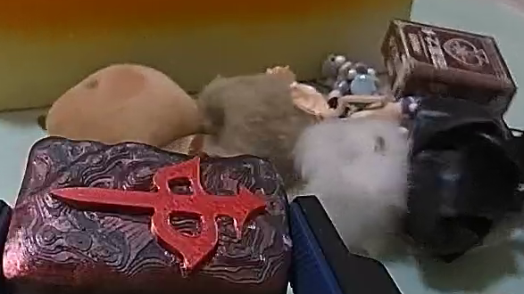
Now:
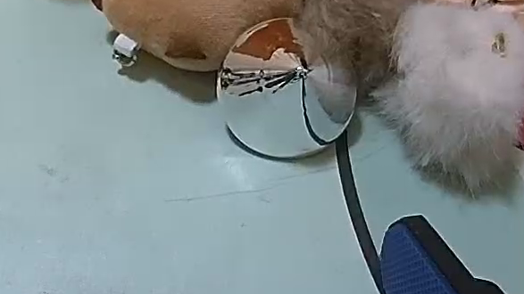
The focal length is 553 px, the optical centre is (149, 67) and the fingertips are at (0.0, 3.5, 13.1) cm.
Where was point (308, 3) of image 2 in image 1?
[224, 133]
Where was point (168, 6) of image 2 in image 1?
[96, 128]
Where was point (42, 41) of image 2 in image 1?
out of view
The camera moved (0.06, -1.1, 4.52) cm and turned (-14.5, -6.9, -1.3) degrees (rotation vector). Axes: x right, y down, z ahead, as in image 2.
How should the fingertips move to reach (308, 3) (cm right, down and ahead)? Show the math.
Match in image 1: (224, 133)
Lens distortion: too large to triangulate
Depth by eye ~ 14.5 cm
Right of the camera = (x - centre x) * depth / focal length = (308 - 149) * 14.5 / 553 = 4.2 cm
Down from the camera = (y - centre y) * depth / focal length = (3 - 67) * 14.5 / 553 = -1.7 cm
From the fingertips = (right, down, depth) - fingertips = (4.2, -1.7, 14.5) - (0.0, 3.5, 13.1) = (4.2, -5.2, 1.4) cm
Would the fingertips close on that exact spot? no
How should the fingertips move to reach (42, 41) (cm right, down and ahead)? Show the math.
Match in image 1: out of view, so can't triangulate
Depth by eye ~ 17.9 cm
Right of the camera = (x - centre x) * depth / focal length = (42 - 149) * 17.9 / 553 = -3.5 cm
Down from the camera = (y - centre y) * depth / focal length = (41 - 67) * 17.9 / 553 = -0.8 cm
From the fingertips = (right, down, depth) - fingertips = (-3.5, -0.8, 17.9) - (0.0, 3.5, 13.1) = (-3.5, -4.3, 4.8) cm
Would the fingertips close on that exact spot? no
